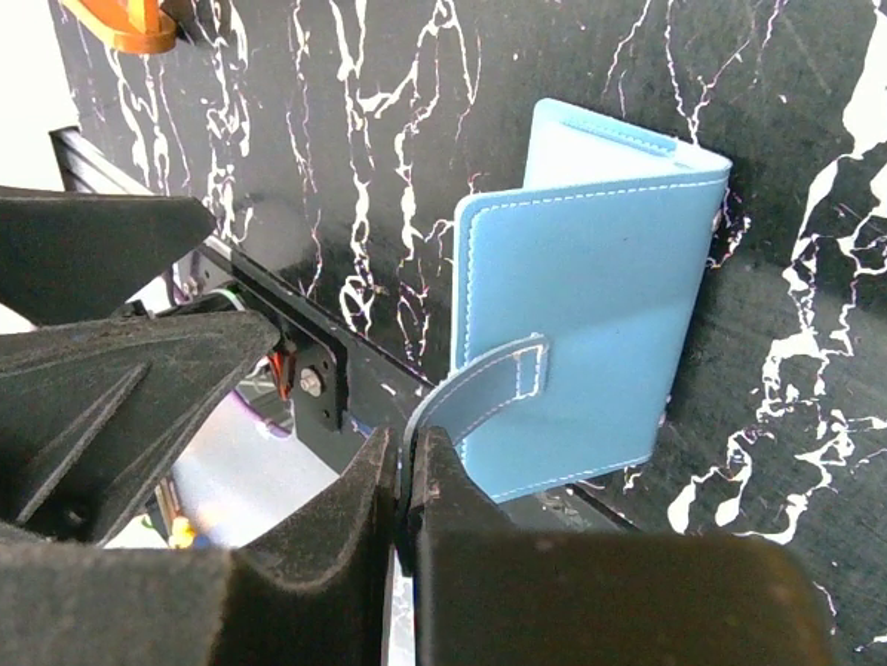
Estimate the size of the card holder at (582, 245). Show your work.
Actual size ≈ 13.0 cm
Edge pixels: (506, 498), (615, 119)
Size in pixels = sqrt((615 - 506)^2 + (498 - 119)^2) = 394 px
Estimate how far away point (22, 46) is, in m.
0.539
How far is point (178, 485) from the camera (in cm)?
79.6
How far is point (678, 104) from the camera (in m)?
0.191
